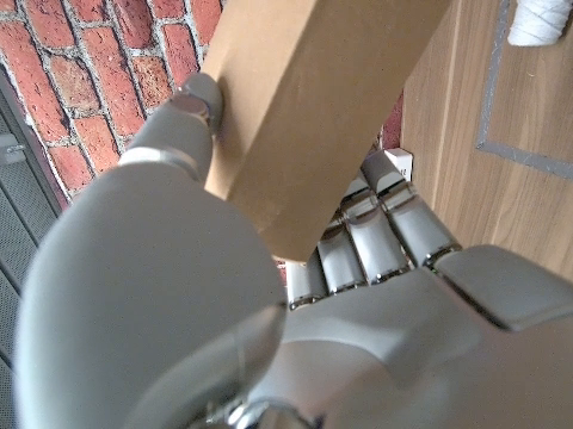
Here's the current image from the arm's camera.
(1) Distance of the spot at pixel x=544, y=223 from the lens? A rough figure will do.
Solution: 34 cm
(2) Would you say the spot at pixel x=572, y=111 is behind the spot at pixel x=34, y=32, depth-wise, from the camera's view?
Solution: No
(3) What's the z-distance of the spot at pixel x=501, y=67 from the camera? A rough figure will do.
Solution: 37 cm
